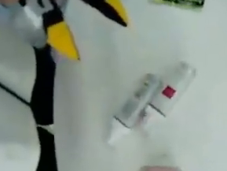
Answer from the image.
Determine whether the table near (x=80, y=20) is positioned farther from the camera than pixel (x=96, y=68). Return a boolean.
True
Which is nearer to us in this shot, pixel (x=83, y=57) or pixel (x=90, y=168)?
Pixel (x=90, y=168).
What depth does the camera see pixel (x=87, y=48) at? Give it in inches.
12.8 inches.
Tell me how far into the scene pixel (x=77, y=38) sits, measured from the camera. Give it in inches.
13.6 inches.
At what distance from the camera does pixel (x=51, y=11) appear? Give it in inches.
6.6 inches.
In this picture, how far from the camera is pixel (x=203, y=101)? Give it in inches.
8.7 inches.
